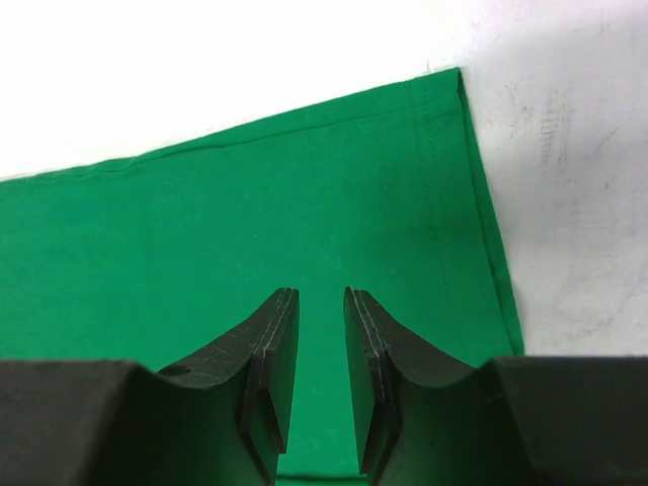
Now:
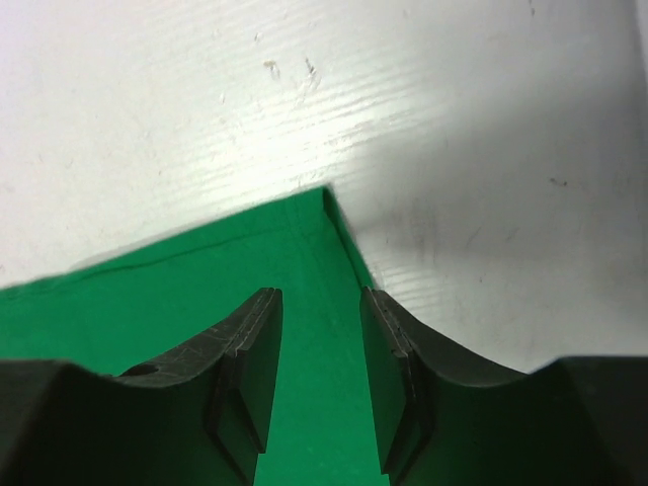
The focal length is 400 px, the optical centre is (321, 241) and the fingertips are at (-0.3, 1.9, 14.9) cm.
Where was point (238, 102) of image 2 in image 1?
out of view
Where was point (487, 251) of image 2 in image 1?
[620, 155]
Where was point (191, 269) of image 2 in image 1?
[289, 152]
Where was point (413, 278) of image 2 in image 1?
[531, 183]
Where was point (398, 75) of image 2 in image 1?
out of view
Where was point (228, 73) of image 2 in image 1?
out of view
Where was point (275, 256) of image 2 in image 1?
[387, 143]
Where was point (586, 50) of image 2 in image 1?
out of view
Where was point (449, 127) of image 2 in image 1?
[607, 6]
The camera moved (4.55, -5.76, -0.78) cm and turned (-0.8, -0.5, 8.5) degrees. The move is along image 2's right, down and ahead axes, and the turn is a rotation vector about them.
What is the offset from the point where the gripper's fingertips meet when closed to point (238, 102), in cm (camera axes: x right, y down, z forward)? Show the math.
In image 1: out of view, so can't triangulate
Depth by eye ≈ 16.9 cm
Right of the camera = (x - centre x) · depth / focal length = (238 - 321) · 16.9 / 400 = -3.5 cm
Down from the camera = (y - centre y) · depth / focal length = (102 - 241) · 16.9 / 400 = -5.9 cm
From the fingertips = (right, down, depth) - fingertips = (-3.5, -5.9, 16.9) - (-0.3, 1.9, 14.9) = (-3.2, -7.8, 2.0) cm
Between the fingers? no
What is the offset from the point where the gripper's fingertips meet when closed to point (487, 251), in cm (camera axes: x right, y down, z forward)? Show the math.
In image 1: (620, 155)
Lens distortion: small
With the camera's turn undone = (620, 155) rotated by (0.8, 0.5, -8.5) degrees = (610, 105)
Parallax in y = 105 - 251 = -146 px
Pixels from centre = 105 - 241 = -136 px
Depth = (focal length · move down - pixels from centre · move ahead) / parallax = (400 · (-5.76) - (-136) · (-0.78)) / (-146) = (-2304 - 106.08) / (-146) = -2410.08 / (-146) = 16.5 cm
Right of the camera = (x - centre x) · depth / focal length = (487 - 321) · 16.5 / 400 = 6.8 cm
Down from the camera = (y - centre y) · depth / focal length = (251 - 241) · 16.5 / 400 = 0.4 cm
From the fingertips = (right, down, depth) - fingertips = (6.8, 0.4, 16.5) - (-0.3, 1.9, 14.9) = (7.1, -1.5, 1.6) cm
Between the fingers? no
